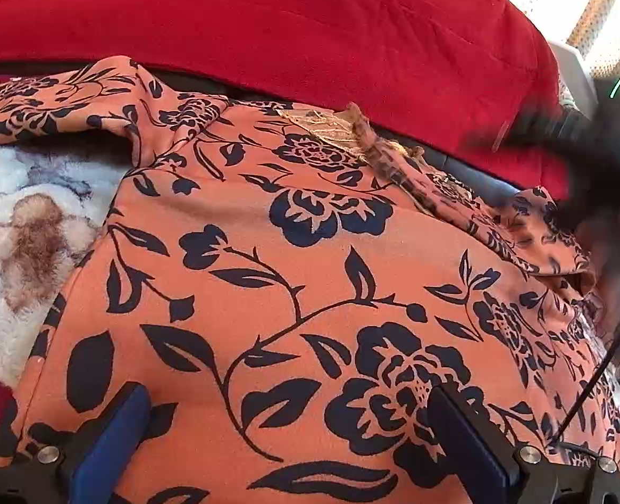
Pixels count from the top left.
From the camera, how far is the spot at 135,226? Reply in plain English.
Its depth is about 5.3 inches.
From the camera, how far is the spot at 107,488? Reply in plain English.
Its depth is about 2.2 inches.
From the camera, how far is the spot at 261,59? Reply in plain English.
Its depth is about 13.4 inches.
From the camera, how far is the spot at 149,245? Reply in plain English.
Its depth is about 5.1 inches.
From the camera, how far is the spot at 309,76? Reply in plain English.
Its depth is about 14.1 inches.
